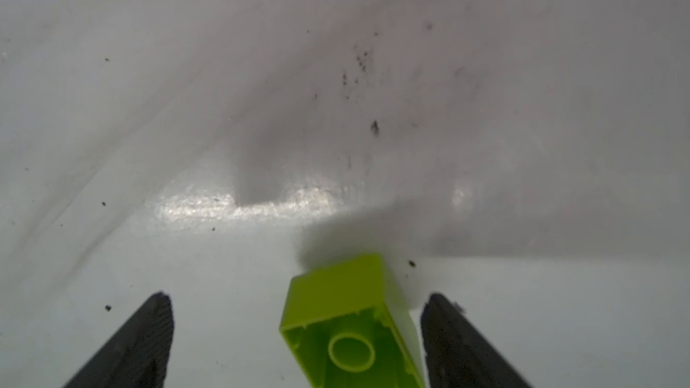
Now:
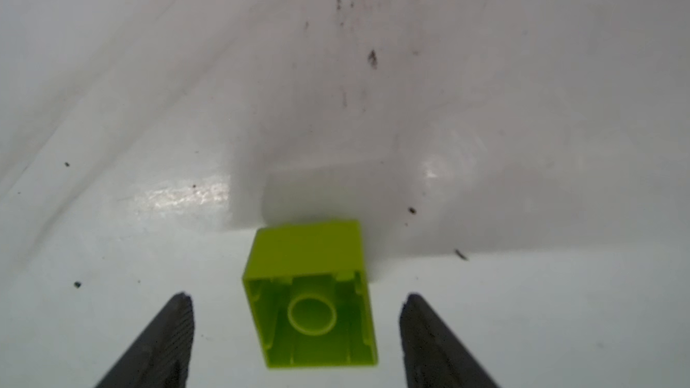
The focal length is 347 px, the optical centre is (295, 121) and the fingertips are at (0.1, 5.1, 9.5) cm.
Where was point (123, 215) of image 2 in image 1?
[150, 250]
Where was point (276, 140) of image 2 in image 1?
[288, 193]
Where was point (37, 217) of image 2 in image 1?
[76, 247]
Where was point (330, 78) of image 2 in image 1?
[336, 143]
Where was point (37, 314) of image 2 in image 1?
[72, 331]
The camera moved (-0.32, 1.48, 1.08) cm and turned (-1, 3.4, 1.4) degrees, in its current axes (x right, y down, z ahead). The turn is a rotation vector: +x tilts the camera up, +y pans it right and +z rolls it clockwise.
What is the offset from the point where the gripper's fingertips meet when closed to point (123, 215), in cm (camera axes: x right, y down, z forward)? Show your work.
Match in image 1: (150, 250)
Lens distortion: small, but non-square pixels can throw off triangulation
Depth by eye ≈ 11.7 cm
Right of the camera ≈ -5.8 cm
Down from the camera ≈ 3.0 cm
From the fingertips = (right, down, depth) - fingertips = (-5.8, 3.0, 11.7) - (0.1, 5.1, 9.5) = (-5.9, -2.1, 2.2) cm
Between the fingers? no
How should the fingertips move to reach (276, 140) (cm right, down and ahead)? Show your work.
Match in image 1: (288, 193)
Lens distortion: small
Corrected for the turn = (288, 193) rotated by (1, -3.4, -1.4) degrees = (269, 187)
Parallax in y = 187 - 140 = 47 px
Pixels from centre = 187 - 121 = 66 px
Depth = (focal length · move down - pixels from centre · move ahead) / parallax = (347 · 1.48 - 66 · 1.08) / 47 = (513.56 - 71.28) / 47 = 442.28 / 47 = 9.4 cm
Right of the camera = (x - centre x) · depth / focal length = (276 - 295) · 9.4 / 347 = -0.5 cm
Down from the camera = (y - centre y) · depth / focal length = (140 - 121) · 9.4 / 347 = 0.5 cm
From the fingertips = (right, down, depth) - fingertips = (-0.5, 0.5, 9.4) - (0.1, 5.1, 9.5) = (-0.6, -4.6, -0.1) cm
Between the fingers? no
